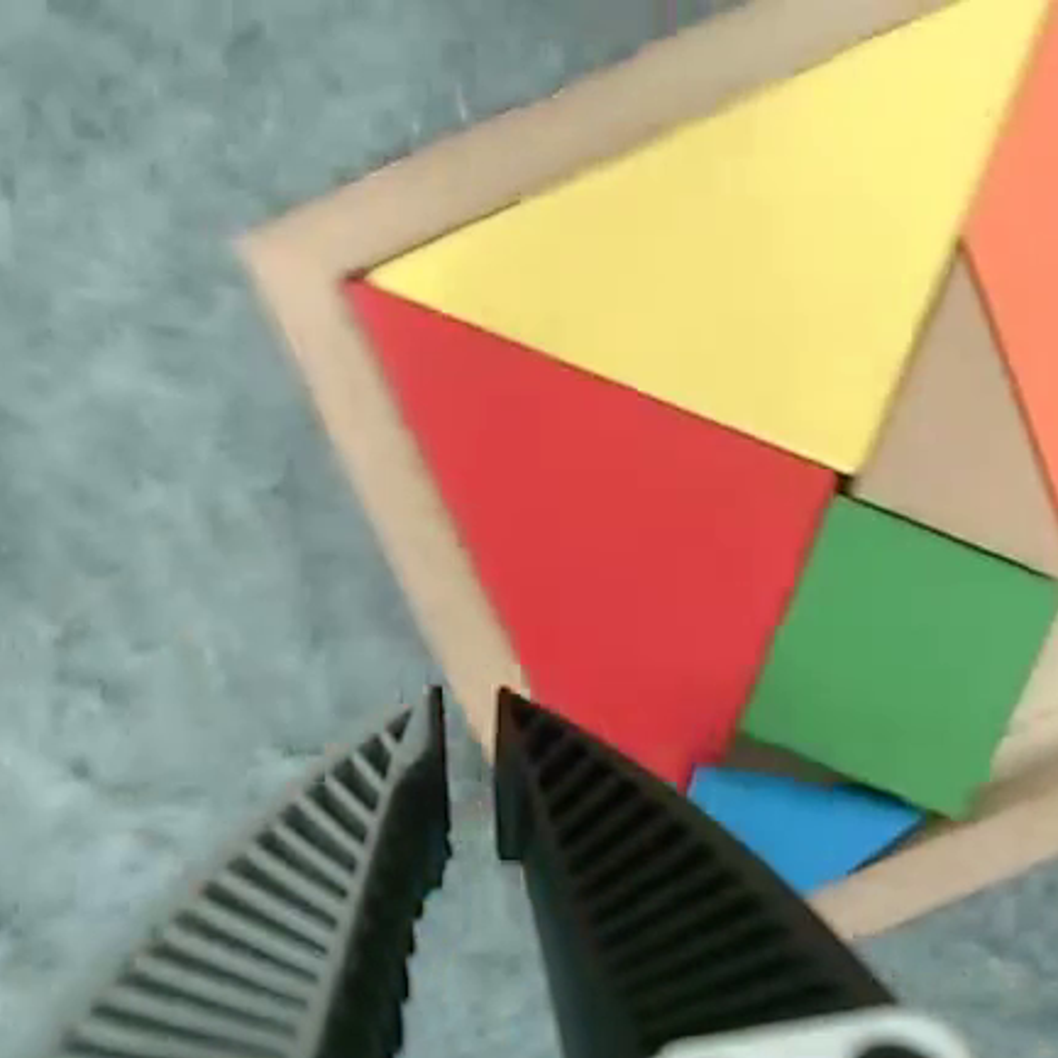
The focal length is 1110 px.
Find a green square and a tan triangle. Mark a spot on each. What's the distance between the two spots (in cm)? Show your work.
Green square: pixel (905, 643), depth ≈ 14.6 cm
Tan triangle: pixel (963, 431), depth ≈ 14.3 cm
Offset in the image plane ≈ 2.8 cm
Depth offset = 14.6 - 14.3 = 0.3 cm
Total distance = sqrt(offset in the image plane^2 + depth offset^2) = sqrt(2.8^2 + 0.3^2) = 2.8 cm
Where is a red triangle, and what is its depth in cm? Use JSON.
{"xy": [609, 538], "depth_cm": 14.3}
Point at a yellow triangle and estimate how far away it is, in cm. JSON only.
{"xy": [756, 243], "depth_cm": 13.7}
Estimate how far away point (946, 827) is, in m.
0.155
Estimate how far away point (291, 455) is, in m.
0.147
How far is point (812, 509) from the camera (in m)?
0.143
